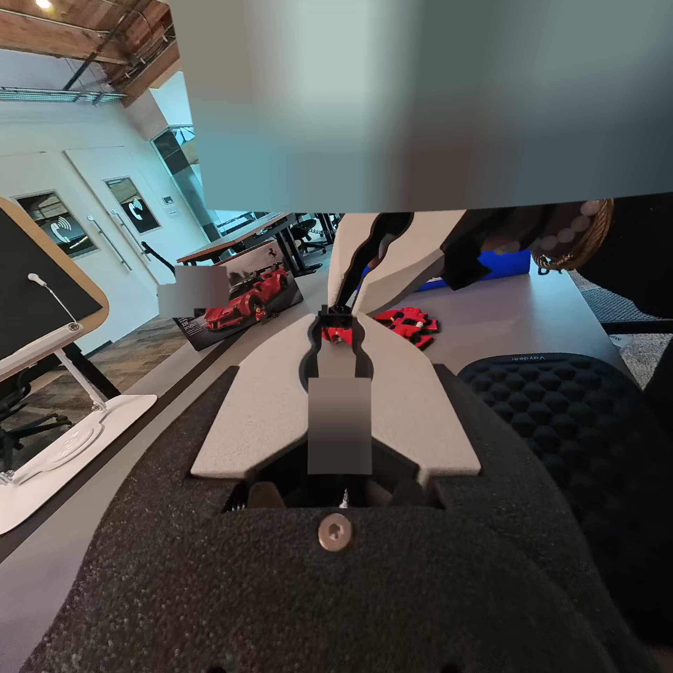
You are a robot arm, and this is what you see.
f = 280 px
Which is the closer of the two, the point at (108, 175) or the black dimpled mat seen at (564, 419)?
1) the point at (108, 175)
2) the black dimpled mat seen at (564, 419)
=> 2)
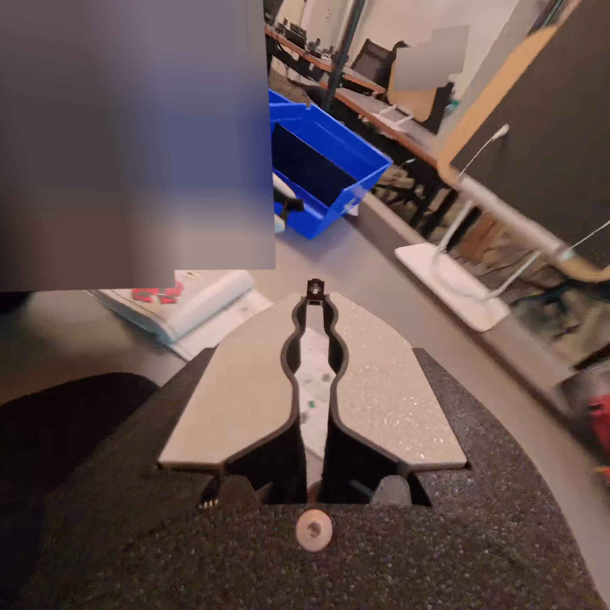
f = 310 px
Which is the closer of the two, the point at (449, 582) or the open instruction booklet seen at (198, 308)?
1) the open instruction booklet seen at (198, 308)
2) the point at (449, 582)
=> 2)
